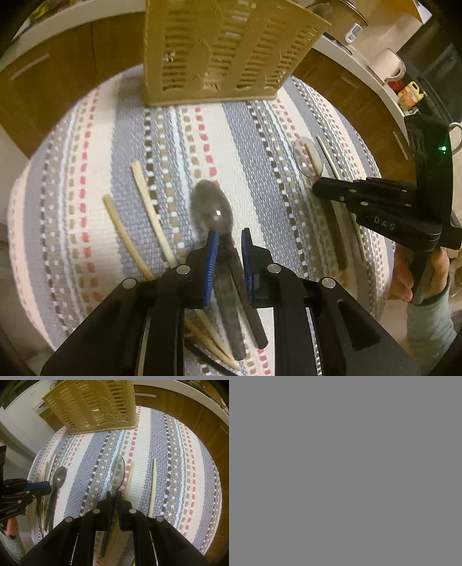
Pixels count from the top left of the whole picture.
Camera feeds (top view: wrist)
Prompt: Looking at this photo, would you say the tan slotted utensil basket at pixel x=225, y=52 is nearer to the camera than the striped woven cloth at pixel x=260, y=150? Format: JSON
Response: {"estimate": true}

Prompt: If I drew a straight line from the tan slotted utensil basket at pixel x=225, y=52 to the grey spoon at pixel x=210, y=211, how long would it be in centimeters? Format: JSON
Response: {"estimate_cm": 13.0}

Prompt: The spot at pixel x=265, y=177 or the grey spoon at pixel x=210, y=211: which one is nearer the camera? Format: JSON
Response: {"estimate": "grey spoon at pixel x=210, y=211"}

